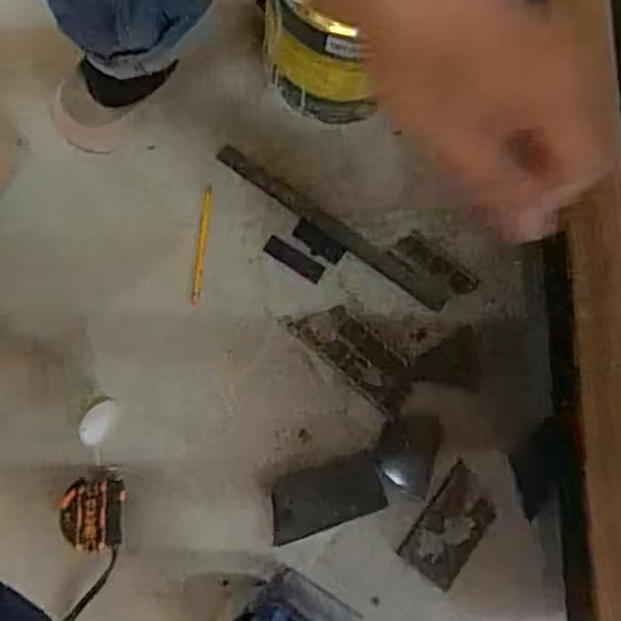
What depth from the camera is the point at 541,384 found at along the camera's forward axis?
0.771 m

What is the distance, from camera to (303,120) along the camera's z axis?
0.761 meters

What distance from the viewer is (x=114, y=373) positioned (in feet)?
2.447

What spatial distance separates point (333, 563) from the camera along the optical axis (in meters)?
0.731

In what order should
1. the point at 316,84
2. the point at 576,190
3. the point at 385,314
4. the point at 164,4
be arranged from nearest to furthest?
the point at 576,190 < the point at 164,4 < the point at 316,84 < the point at 385,314

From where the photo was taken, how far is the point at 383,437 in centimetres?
75.5

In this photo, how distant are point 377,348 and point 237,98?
1.014ft

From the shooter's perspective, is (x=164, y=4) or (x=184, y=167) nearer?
(x=164, y=4)

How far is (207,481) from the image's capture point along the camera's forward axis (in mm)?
738

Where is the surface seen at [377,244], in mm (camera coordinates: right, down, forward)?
(70, -74, 772)

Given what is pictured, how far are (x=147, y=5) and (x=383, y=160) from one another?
316 millimetres

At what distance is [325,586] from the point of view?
727mm

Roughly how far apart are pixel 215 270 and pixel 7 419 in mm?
271

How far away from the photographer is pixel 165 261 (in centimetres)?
74.9

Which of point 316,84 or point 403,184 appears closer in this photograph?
point 316,84

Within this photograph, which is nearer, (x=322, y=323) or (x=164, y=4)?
(x=164, y=4)

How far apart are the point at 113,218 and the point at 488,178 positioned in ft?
1.672

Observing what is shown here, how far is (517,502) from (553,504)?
1.32 inches

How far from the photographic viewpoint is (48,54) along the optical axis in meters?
0.715

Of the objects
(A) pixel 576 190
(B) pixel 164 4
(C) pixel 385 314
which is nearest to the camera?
(A) pixel 576 190

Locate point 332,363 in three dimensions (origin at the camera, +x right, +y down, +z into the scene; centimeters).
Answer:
(2.0, 5.2, 75.5)

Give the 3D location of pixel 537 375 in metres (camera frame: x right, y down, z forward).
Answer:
(0.230, 0.064, 0.774)

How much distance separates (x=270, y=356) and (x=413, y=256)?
0.615 ft
